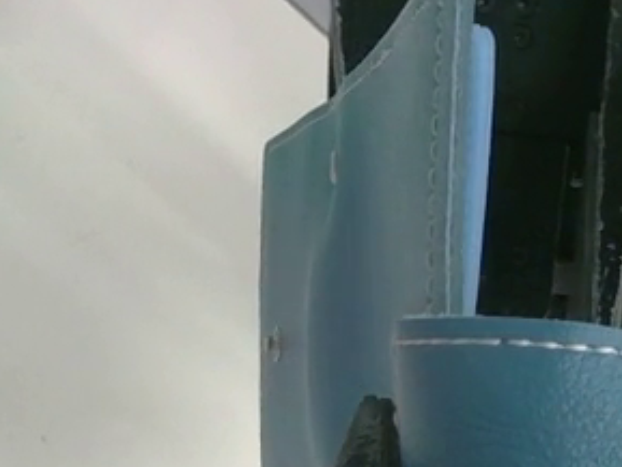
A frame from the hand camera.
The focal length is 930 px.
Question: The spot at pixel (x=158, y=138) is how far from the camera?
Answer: 27.2 inches

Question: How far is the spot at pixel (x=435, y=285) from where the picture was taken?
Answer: 4.8 inches

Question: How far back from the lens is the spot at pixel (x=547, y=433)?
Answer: 3.3 inches

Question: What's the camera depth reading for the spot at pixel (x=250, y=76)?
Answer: 30.9 inches

